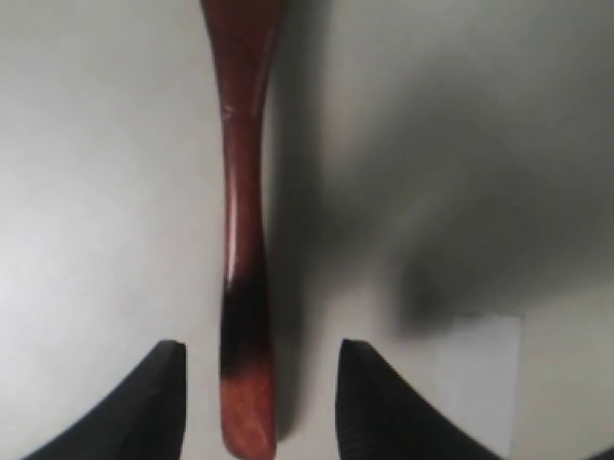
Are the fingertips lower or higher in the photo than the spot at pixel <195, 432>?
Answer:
Higher.
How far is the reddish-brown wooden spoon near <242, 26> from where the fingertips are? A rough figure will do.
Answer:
0.07 meters.
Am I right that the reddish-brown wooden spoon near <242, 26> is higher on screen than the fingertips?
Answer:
Yes.
